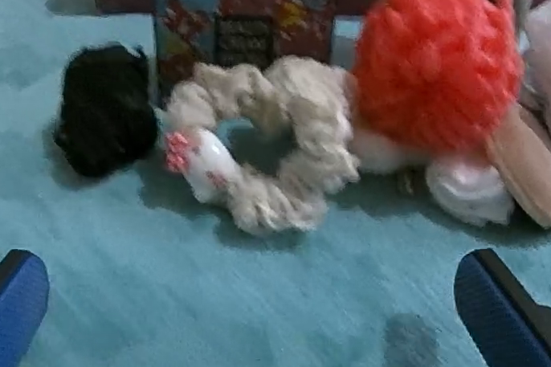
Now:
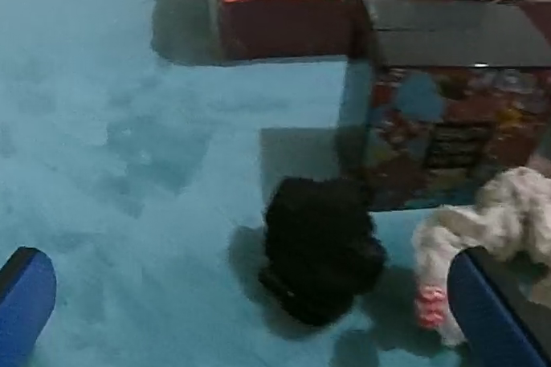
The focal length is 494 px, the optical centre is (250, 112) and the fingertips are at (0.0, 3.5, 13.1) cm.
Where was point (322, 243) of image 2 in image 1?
[87, 88]
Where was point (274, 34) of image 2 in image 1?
out of view
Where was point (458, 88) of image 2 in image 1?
out of view
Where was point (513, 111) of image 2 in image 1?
[292, 6]
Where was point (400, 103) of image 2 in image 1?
out of view
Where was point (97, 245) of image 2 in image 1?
out of view
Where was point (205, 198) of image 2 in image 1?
[40, 94]
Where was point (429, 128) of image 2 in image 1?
[210, 19]
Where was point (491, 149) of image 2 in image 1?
[280, 47]
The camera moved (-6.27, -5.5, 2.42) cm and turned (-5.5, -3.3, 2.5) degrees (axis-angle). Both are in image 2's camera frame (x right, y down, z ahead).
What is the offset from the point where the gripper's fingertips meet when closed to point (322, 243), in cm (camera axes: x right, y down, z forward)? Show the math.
Same point in image 1: (87, 88)
Lens distortion: small
With the camera's turn undone = (87, 88) rotated by (5.5, 3.3, -2.5) degrees = (115, 47)
Disparity in x = 115 - 322 = -207 px
Pixels from centre = 115 - 250 = -135 px
Depth = (focal length * move right - pixels from centre * move ahead) / disparity = (494 * (-6.27) - (-135) * 2.42) / (-207) = (-3097.38 - (-326.7)) / (-207) = -2770.68 / (-207) = 13.4 cm
Right of the camera ~ 2.0 cm
Down from the camera ~ 3.7 cm
From the fingertips = (right, down, depth) - fingertips = (2.0, 3.7, 13.4) - (0.0, 3.5, 13.1) = (2.0, 0.2, 0.3) cm
Between the fingers? maybe
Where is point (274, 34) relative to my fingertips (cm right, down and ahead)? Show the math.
Same point in image 1: out of view, so can't triangulate
Estimated depth ~ 23.9 cm
Right of the camera = (x - centre x) * depth / focal length = (274 - 250) * 23.9 / 494 = 1.2 cm
Down from the camera = (y - centre y) * depth / focal length = (34 - 112) * 23.9 / 494 = -3.8 cm
From the fingertips = (right, down, depth) - fingertips = (1.2, -3.8, 23.9) - (0.0, 3.5, 13.1) = (1.2, -7.3, 10.8) cm
Between the fingers? no
